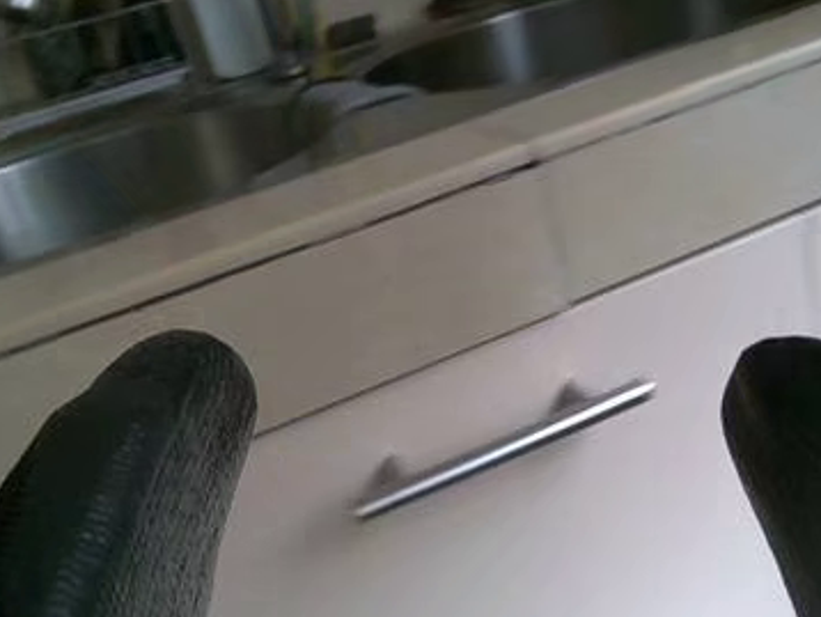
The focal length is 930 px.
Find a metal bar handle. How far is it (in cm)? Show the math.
Position in the image: (391, 489)
Edge pixels: (368, 493), (649, 381)
Apparent span = √((649 − 368)² + (493 − 381)²) = 302 px
Physical span ≈ 13.8 cm
Depth = focal length × physical span ÷ apparent span = 930 × 13.8 ÷ 302 = 42.5 cm
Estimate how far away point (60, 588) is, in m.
0.060
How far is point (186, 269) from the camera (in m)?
0.357
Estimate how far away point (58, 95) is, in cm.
79.7
